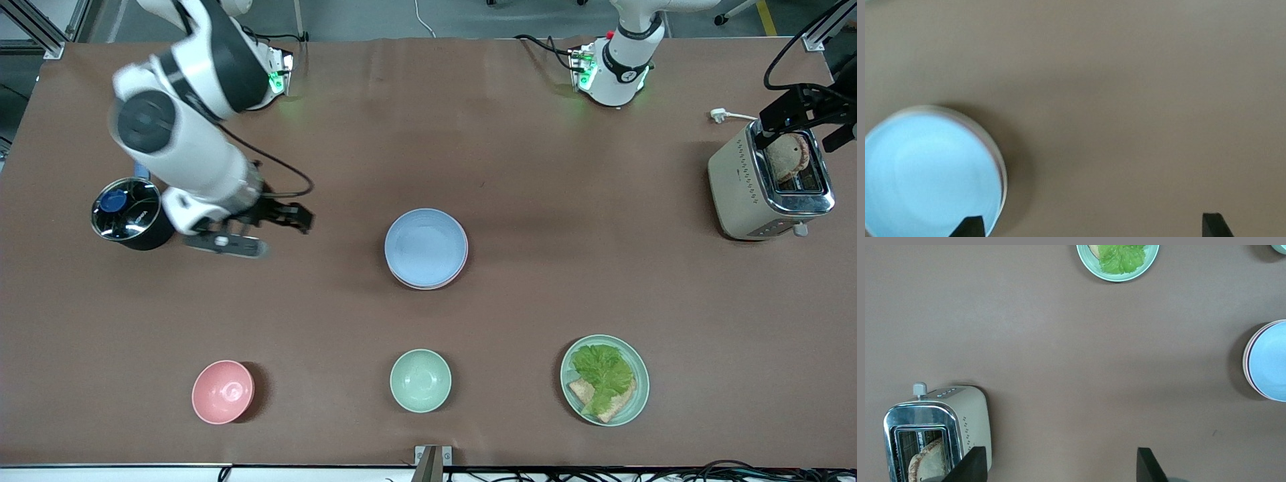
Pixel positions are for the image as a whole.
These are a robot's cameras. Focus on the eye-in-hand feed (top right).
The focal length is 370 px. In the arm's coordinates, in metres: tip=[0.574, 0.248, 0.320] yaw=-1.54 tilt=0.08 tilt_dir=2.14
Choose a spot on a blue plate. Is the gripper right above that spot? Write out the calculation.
Blue plate: at (924, 181)
Where the gripper would land: (1124, 94)
Error right in the picture ≈ -0.265 m
Error up in the picture ≈ -0.110 m
Picture right, in the arm's axes = (cos(yaw), sin(yaw)) = (cos(-1.54), sin(-1.54)) = (0.031, -1.000)
Picture up, in the arm's axes = (-sin(yaw), cos(yaw)) = (1.000, 0.031)
Move = error right × picture right + error up × picture up = -0.265 × (0.031, -1.000) + (-0.110) × (1.000, 0.031) = (-0.118, 0.262) m
Goal = tip + move = (0.574, 0.248) + (-0.118, 0.262) = (0.456, 0.510) m
Distance to move = √((-0.118)² + 0.262²) = 0.287 m
Lined up (within 0.02 m)? 0.287 ≥ 0.02, so no
